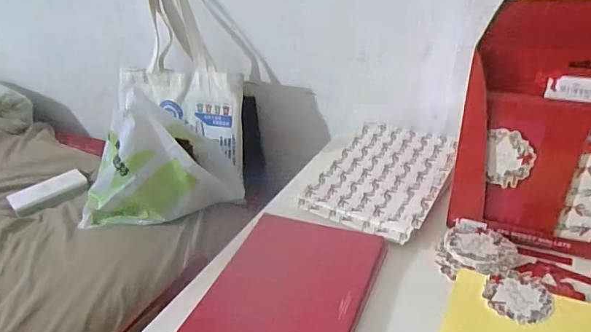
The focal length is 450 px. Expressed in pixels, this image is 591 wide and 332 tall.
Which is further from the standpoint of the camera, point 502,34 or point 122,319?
point 122,319

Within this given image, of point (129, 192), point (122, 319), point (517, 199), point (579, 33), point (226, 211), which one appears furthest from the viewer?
point (226, 211)

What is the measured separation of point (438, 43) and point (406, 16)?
7.0cm

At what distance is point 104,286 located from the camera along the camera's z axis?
0.705 metres

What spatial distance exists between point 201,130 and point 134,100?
21.6 centimetres

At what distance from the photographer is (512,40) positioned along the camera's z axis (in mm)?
518

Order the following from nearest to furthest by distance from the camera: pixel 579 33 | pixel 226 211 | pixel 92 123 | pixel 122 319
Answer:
pixel 579 33 → pixel 122 319 → pixel 226 211 → pixel 92 123

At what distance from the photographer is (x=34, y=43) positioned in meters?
1.231

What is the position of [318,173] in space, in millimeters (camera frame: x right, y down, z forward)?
(33, 14, 726)

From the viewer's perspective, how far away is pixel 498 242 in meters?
0.575

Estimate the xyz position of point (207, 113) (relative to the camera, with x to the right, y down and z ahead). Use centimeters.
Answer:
(-18.7, -10.8, 93.9)

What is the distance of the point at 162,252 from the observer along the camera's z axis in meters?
0.786

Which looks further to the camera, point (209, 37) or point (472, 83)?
point (209, 37)

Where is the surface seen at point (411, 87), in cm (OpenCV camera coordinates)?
(19.8, -13.5, 82.5)

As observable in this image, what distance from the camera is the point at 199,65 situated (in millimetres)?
933

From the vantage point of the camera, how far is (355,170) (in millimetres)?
732

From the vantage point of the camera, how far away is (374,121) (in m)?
0.864

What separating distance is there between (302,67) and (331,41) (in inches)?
3.20

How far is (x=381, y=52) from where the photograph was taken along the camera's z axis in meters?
0.839

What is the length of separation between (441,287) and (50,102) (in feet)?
4.190

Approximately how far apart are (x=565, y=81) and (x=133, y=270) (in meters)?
0.659

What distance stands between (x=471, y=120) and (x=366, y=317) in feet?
0.846

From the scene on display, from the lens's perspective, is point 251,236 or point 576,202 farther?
point 251,236
